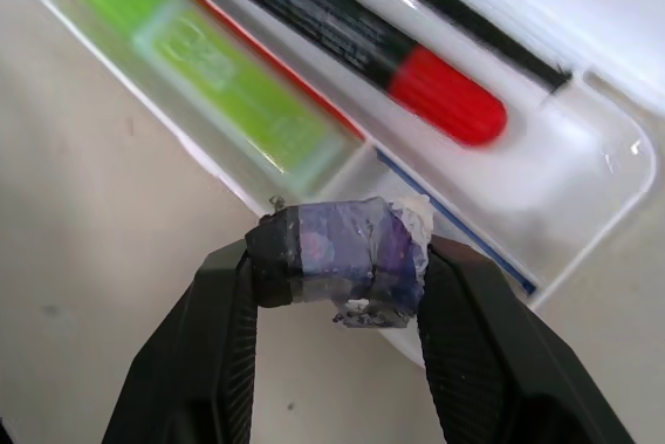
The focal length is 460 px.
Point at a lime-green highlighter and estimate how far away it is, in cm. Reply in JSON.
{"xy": [269, 120], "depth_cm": 13.5}
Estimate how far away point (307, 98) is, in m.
0.135
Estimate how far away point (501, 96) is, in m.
0.134
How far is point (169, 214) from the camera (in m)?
0.157
